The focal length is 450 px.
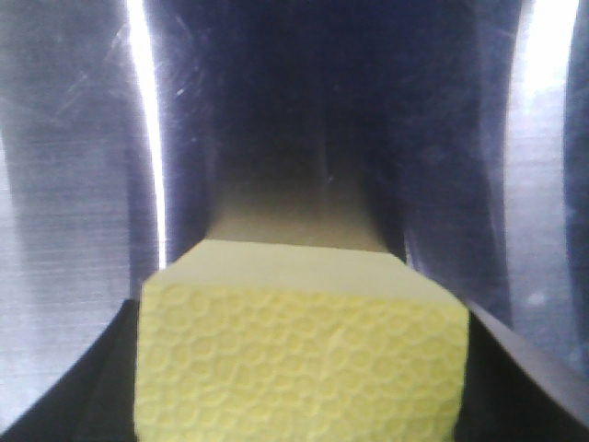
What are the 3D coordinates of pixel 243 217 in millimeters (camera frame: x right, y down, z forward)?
(-16, 4, 140)

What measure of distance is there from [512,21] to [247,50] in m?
0.08

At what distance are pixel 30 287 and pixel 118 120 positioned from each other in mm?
58

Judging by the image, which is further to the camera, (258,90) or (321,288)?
(258,90)

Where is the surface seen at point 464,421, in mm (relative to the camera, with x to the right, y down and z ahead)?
(29, 36, 78)

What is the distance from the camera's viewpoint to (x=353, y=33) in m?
0.13

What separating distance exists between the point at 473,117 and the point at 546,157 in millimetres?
25

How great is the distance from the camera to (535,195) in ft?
0.46

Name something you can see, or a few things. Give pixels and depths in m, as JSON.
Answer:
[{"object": "block", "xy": [299, 359], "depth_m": 0.078}]

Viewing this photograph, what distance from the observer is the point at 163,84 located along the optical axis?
0.440 ft

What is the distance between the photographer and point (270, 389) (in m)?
0.08

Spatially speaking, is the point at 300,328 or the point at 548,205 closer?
the point at 300,328

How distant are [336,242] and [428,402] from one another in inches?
2.67

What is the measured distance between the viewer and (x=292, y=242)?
0.14 m

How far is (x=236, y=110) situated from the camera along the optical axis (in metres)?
0.14

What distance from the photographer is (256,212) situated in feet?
0.46

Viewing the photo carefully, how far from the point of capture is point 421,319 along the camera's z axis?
0.260ft
